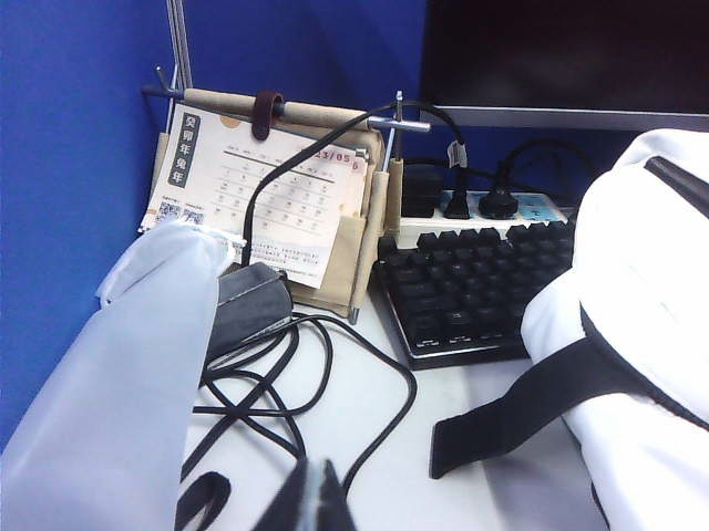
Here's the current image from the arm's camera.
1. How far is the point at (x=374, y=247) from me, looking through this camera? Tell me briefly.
Around 39.7 cm.
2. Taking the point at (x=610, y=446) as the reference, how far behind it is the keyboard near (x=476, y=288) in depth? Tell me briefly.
Roughly 17.9 cm farther from the camera.
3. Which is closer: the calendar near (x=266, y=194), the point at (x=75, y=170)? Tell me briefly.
Looks like the point at (x=75, y=170).
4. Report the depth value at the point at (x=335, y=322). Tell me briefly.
Looks like 38.1 cm.
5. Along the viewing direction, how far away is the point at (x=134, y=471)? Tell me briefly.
23.9 cm.
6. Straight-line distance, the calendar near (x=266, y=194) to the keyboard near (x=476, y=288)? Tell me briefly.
Around 18.1 cm.
